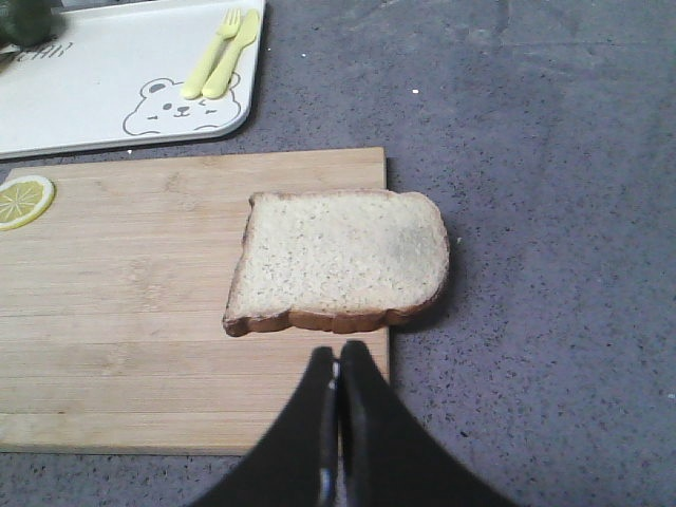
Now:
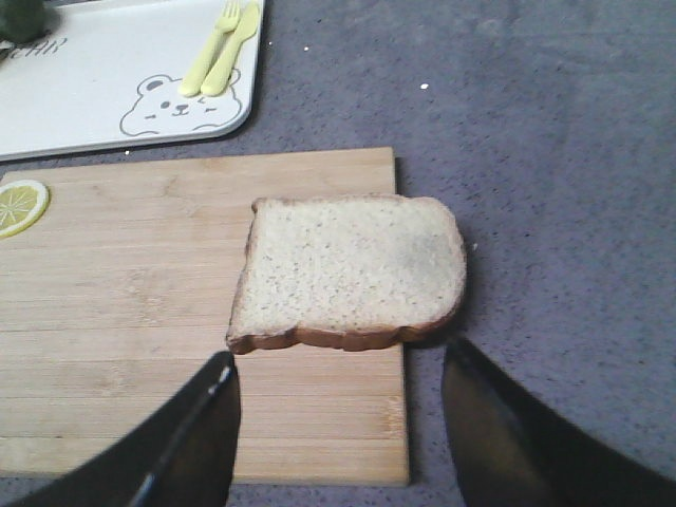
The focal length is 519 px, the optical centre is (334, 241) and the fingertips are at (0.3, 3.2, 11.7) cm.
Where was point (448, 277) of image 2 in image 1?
[432, 265]
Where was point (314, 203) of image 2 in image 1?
[308, 197]
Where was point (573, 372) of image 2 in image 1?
[546, 354]
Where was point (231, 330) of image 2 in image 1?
[228, 312]
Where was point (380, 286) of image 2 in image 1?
[369, 273]
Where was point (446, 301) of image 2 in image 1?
[429, 286]
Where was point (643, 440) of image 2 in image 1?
[608, 414]
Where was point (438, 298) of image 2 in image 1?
[423, 284]
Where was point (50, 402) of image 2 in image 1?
[52, 381]
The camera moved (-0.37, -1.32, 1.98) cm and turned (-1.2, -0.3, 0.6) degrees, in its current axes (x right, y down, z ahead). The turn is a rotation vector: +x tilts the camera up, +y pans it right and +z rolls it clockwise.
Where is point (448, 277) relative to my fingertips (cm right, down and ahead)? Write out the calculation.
In image 1: (432, 265)
Lens distortion: small
Without the rotation = (432, 265) rotated by (1.2, 0.3, -0.6) degrees = (435, 253)
Shift in y = 253 − 277 = -24 px
Pixels from centre = 253 − 241 = 12 px
Depth = (focal length × move down − pixels from centre × move ahead) ÷ shift = (519 × (-1.32) − 12 × 1.98) ÷ (-24) = (-685.08 − 23.76) ÷ (-24) = -708.84 ÷ (-24) = 29.5 cm
Right of the camera = (x − centre x) × depth ÷ focal length = (448 − 334) × 29.5 ÷ 519 = 6.5 cm
Down from the camera = (y − centre y) × depth ÷ focal length = (277 − 241) × 29.5 ÷ 519 = 2.0 cm
From the fingertips = (right, down, depth) − fingertips = (6.5, 2.0, 29.5) − (0.3, 3.2, 11.7) = (6.2, -1.2, 17.8) cm
Is that point where the fingertips would close? no
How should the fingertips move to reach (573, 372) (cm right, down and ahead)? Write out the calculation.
In image 1: (546, 354)
Lens distortion: small
Without the rotation = (546, 354) rotated by (1.2, 0.3, -0.6) degrees = (549, 341)
Shift in y = 341 − 372 = -31 px
Pixels from centre = 341 − 241 = 100 px
Depth = (focal length × move down − pixels from centre × move ahead) ÷ shift = (519 × (-1.32) − 100 × 1.98) ÷ (-31) = (-685.08 − 198) ÷ (-31) = -883.08 ÷ (-31) = 28.5 cm
Right of the camera ≈ 12.9 cm
Down from the camera ≈ 7.1 cm
From the fingertips = (right, down, depth) − fingertips = (12.9, 7.1, 28.5) − (0.3, 3.2, 11.7) = (12.6, 3.9, 16.8) cm
Is that point where the fingertips would close? no
